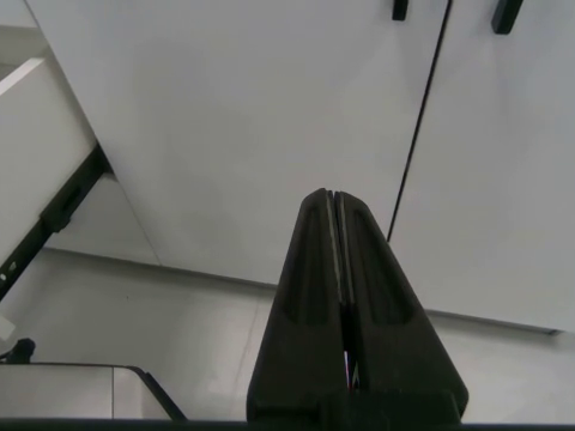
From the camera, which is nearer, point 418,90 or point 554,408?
point 418,90

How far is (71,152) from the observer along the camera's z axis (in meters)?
0.514

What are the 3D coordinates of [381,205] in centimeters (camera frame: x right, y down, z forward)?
(12.7, -1.4, 52.2)

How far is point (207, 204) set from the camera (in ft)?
1.957

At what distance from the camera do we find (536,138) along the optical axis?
0.404 meters

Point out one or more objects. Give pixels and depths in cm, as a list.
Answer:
- white cabinet doors (282,108): 42.9 cm

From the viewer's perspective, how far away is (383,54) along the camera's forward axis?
359mm

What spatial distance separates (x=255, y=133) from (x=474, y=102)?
0.240 m

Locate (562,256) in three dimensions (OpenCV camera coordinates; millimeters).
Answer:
(393, 59, 542)

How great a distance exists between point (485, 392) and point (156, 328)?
629 mm

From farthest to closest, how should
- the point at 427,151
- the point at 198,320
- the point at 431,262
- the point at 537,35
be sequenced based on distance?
the point at 198,320 → the point at 431,262 → the point at 427,151 → the point at 537,35

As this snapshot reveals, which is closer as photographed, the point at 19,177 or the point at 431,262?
the point at 19,177

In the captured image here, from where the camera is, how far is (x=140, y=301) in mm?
806

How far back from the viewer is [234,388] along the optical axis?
0.703 m

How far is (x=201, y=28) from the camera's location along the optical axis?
375 millimetres

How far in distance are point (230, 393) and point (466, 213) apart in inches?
19.67

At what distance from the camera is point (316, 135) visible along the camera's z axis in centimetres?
44.9

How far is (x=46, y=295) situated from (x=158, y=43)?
64.6 cm
